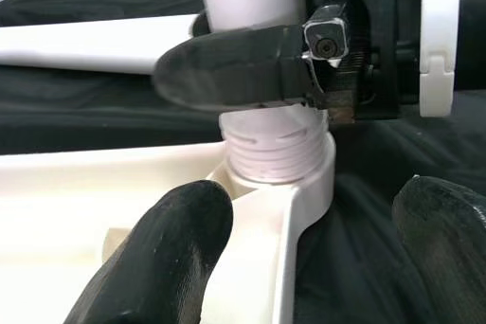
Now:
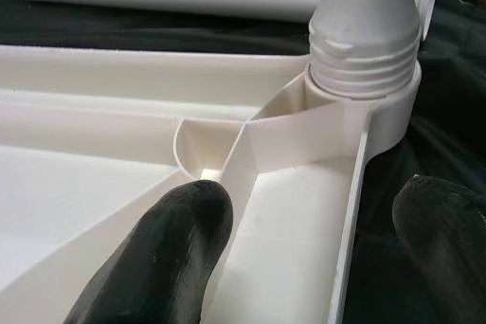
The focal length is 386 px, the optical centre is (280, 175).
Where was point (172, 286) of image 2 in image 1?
on the gripper
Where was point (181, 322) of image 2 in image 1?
on the gripper
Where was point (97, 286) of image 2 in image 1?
on the gripper
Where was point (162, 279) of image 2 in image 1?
on the gripper
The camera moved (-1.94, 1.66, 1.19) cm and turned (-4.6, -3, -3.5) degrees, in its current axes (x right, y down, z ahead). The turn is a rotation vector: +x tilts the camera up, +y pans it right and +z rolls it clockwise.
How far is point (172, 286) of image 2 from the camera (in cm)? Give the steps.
Match in image 1: it moves with the camera, so can't triangulate
Depth by eye: about 6.4 cm
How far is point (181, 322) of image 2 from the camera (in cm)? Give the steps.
Match in image 1: it moves with the camera, so can't triangulate
Depth by eye: about 6.5 cm
